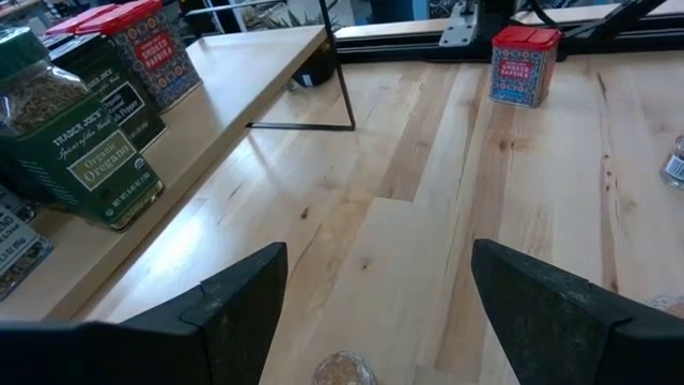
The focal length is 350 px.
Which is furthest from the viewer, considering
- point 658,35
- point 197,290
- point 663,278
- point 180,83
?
point 658,35

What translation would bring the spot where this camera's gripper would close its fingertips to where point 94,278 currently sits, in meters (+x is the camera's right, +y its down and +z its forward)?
(-0.152, 0.028, 0.085)

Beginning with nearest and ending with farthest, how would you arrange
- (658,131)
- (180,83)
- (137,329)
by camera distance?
1. (137,329)
2. (180,83)
3. (658,131)

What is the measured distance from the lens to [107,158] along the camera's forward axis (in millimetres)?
190

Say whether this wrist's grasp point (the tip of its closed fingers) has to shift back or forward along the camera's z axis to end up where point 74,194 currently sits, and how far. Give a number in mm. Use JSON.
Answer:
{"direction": "forward", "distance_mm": 75}

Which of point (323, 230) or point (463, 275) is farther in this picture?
point (323, 230)

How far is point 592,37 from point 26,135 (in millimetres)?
620

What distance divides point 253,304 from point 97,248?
17.7cm

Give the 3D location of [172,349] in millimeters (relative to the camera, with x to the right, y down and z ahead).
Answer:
(-25, 22, 49)

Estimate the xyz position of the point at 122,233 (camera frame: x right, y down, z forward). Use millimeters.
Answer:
(-135, 23, 208)

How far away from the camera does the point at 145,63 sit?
28.9cm

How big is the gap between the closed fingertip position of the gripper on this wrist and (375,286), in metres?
0.212

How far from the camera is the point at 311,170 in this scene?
17.84 inches

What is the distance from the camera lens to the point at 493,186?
0.362 metres

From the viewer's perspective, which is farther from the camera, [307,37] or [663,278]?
[307,37]

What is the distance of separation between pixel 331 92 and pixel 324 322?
41.2 cm

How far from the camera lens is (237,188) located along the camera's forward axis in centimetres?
46.1

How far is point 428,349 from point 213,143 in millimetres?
226

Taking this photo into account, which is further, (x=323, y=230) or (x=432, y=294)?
(x=323, y=230)

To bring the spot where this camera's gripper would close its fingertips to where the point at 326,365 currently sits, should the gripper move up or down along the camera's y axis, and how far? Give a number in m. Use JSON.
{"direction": "down", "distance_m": 0.086}

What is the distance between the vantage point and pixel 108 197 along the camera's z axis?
19.4 centimetres

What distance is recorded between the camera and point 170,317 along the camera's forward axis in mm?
60

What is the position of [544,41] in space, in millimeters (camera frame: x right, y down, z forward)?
(228, -176, 390)

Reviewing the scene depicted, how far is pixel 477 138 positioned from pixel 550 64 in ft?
0.415

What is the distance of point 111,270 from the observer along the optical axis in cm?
20.3

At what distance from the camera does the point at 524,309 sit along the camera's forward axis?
0.079 metres

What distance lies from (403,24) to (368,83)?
225mm
